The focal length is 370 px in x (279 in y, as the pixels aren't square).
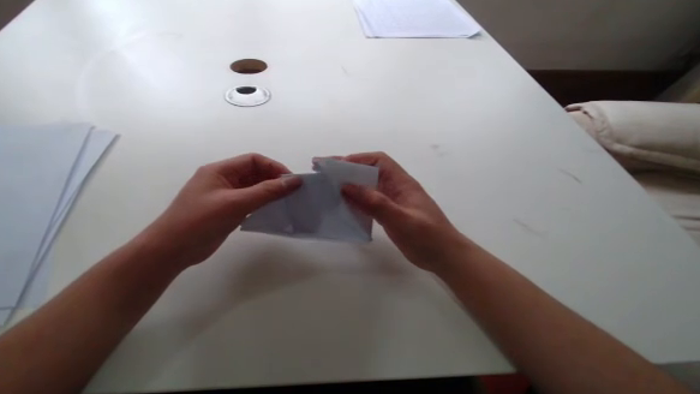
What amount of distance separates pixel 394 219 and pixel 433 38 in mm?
605

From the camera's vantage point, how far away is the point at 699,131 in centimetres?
101.3

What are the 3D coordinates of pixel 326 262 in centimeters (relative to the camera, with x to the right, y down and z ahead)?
(-2.3, 7.8, 34.6)

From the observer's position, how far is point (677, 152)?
3.275ft

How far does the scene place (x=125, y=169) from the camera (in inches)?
15.69

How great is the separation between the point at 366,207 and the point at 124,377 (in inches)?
9.94

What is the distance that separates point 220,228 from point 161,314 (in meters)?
0.11

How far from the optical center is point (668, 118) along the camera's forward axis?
1.01 m

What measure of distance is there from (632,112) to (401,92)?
763 mm

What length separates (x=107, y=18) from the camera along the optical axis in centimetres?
64.3

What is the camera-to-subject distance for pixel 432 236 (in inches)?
11.15

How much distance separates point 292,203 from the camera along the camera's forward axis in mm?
322

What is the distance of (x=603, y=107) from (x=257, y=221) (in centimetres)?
107.1

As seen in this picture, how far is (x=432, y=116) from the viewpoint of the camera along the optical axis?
0.53 m

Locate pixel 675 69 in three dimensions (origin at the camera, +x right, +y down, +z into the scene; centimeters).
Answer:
(155.8, -83.1, 202.1)

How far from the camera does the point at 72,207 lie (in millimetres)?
360

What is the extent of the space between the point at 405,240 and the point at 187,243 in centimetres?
16.1

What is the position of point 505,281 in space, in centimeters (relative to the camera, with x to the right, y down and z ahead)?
(10.8, 7.9, 29.6)
